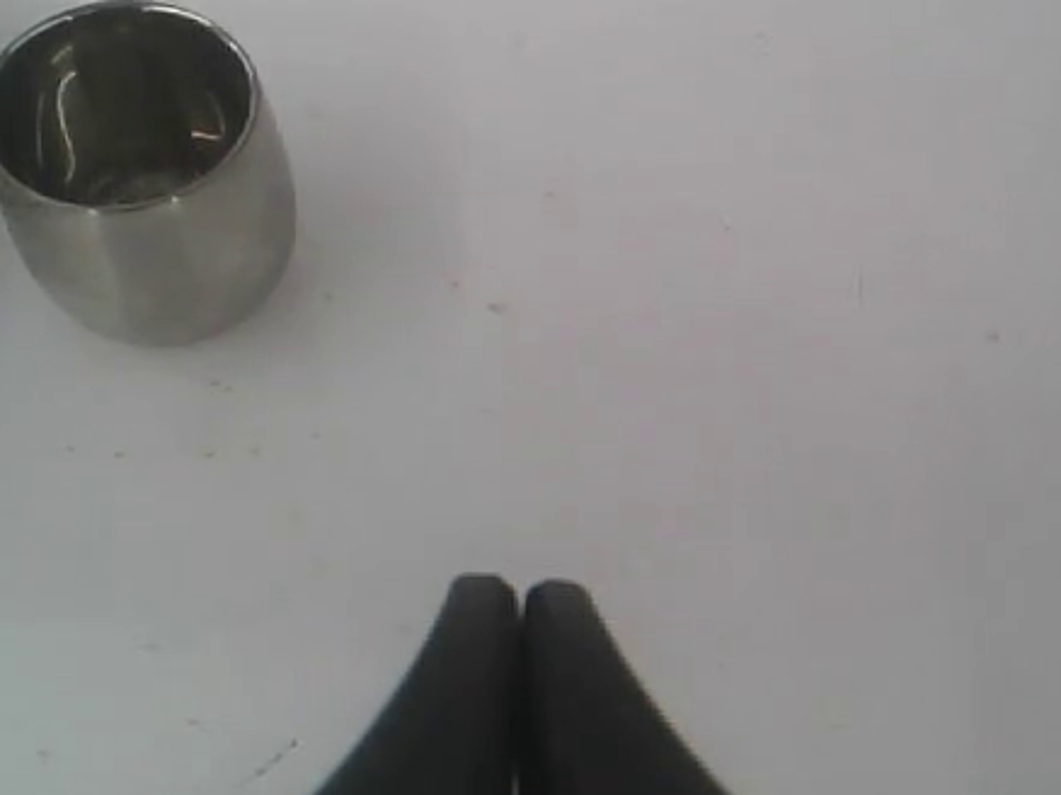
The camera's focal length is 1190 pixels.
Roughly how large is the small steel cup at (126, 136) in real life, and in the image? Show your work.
Real span ≈ 10.1 cm
Endpoints: (80, 9), (201, 339)
Span in the image = √((201 - 80)² + (339 - 9)²) = 351 px
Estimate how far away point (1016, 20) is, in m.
0.479
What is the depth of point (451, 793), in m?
0.078
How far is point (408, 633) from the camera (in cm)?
33.9
